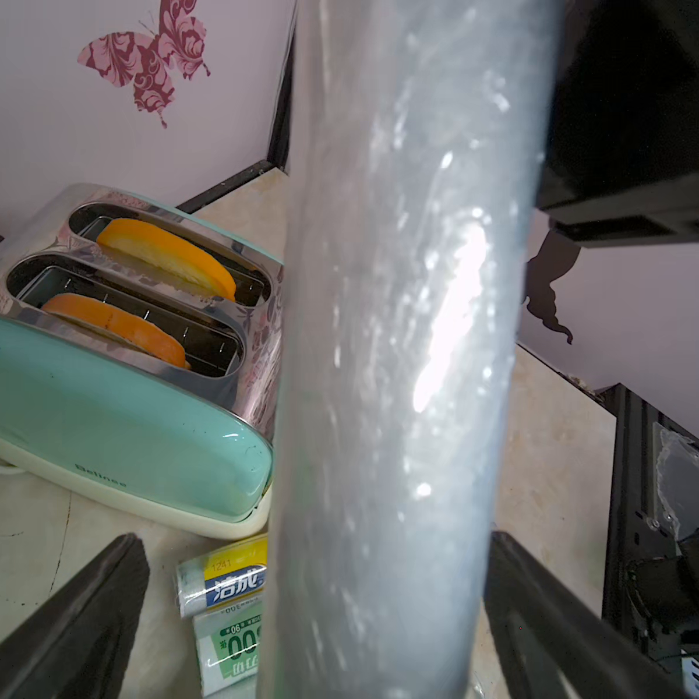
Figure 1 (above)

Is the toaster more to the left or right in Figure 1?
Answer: Left.
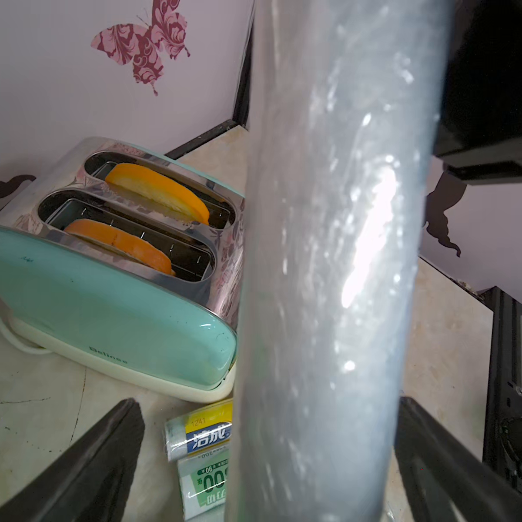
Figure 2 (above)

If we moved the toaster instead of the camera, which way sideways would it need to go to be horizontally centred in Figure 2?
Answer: Right.
